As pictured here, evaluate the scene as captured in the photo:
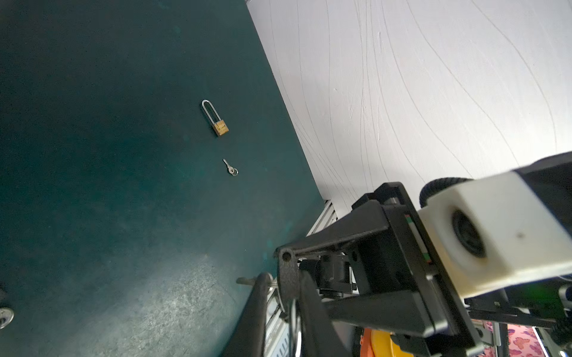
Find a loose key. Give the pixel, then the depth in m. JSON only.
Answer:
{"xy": [230, 168], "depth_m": 0.428}

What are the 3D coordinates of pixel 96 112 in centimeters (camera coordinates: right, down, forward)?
(-25.5, -7.5, 27.6)

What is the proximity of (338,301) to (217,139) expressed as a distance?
0.371 metres

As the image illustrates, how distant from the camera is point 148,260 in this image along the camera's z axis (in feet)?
0.930

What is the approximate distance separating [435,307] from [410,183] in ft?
1.877

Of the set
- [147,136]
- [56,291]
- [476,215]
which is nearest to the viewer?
[476,215]

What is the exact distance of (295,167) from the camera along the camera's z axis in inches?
24.65

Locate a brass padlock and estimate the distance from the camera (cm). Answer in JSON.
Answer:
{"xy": [220, 123], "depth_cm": 42.2}

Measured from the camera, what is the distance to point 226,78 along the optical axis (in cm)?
48.2

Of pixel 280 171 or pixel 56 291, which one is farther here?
pixel 280 171

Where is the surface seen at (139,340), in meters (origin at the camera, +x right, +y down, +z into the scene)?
(-0.183, 0.204, 0.258)

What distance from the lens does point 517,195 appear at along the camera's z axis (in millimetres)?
68

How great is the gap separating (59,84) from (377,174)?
28.05 inches

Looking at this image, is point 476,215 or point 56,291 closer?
point 476,215

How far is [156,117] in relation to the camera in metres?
0.336

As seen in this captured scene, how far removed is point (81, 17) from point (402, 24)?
638 mm

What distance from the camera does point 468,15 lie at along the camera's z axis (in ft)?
1.438

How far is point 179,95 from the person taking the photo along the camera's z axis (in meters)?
0.379

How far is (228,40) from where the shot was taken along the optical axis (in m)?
0.520
